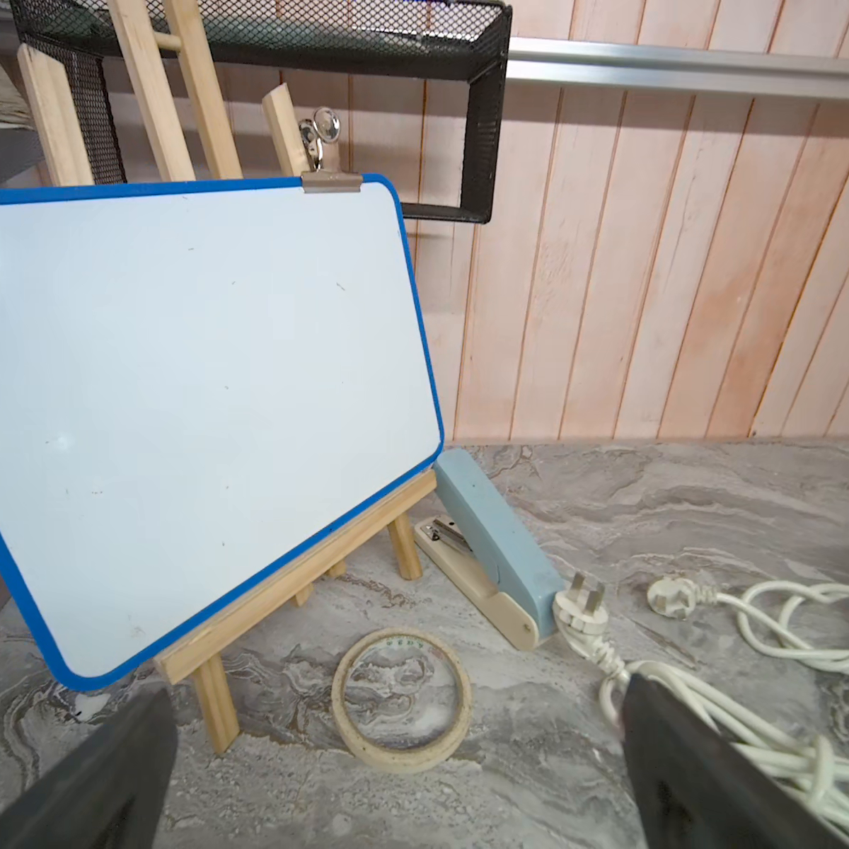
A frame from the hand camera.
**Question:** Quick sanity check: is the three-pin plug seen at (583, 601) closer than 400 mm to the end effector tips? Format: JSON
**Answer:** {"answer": true}

